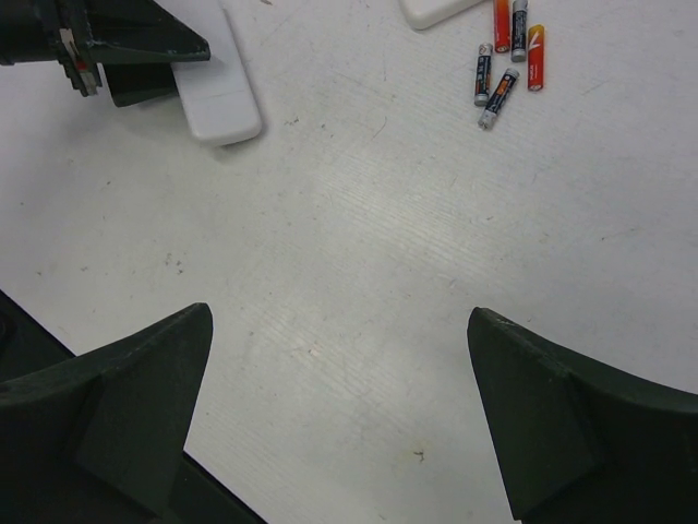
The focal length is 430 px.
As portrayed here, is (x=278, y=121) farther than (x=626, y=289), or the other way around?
(x=278, y=121)

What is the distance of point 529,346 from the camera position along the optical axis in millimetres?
103

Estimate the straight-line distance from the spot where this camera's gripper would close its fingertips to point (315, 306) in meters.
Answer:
0.17

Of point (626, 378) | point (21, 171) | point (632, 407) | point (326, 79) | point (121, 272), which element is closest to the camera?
point (632, 407)

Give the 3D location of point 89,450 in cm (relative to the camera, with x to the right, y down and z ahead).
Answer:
(-4.8, 3.5, 7.9)

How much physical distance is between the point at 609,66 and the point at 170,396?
323 millimetres

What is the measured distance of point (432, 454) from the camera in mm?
284

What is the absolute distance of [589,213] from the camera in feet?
0.90

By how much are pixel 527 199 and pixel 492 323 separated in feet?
0.62

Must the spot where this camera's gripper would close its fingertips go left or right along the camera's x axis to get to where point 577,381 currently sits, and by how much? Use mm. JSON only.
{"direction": "right", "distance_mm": 47}

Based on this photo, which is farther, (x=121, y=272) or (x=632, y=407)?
(x=121, y=272)

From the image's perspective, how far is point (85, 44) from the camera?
10.43 inches

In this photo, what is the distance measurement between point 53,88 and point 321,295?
0.34 metres

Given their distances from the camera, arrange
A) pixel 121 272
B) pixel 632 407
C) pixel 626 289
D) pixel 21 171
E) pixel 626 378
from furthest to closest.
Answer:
1. pixel 21 171
2. pixel 121 272
3. pixel 626 289
4. pixel 626 378
5. pixel 632 407

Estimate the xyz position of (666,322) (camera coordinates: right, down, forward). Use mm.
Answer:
(193, 37, 256)

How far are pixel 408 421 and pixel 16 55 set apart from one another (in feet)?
1.20

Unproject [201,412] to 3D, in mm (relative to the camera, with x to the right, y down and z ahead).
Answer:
(-113, 118, 333)

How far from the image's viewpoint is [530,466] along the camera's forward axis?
0.325 ft

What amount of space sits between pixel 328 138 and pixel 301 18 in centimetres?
10.9

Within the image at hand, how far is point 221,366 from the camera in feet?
1.09

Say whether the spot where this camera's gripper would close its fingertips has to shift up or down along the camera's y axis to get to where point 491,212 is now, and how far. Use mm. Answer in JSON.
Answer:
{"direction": "up", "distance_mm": 52}

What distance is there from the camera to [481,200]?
0.965 feet

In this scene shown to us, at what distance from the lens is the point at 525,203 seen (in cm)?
28.6

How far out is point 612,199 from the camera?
27.2 cm

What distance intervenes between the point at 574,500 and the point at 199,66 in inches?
14.23

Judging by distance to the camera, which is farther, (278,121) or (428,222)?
(278,121)

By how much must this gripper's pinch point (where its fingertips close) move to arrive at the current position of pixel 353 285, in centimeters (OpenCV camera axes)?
(0.8, -0.1, 16.2)
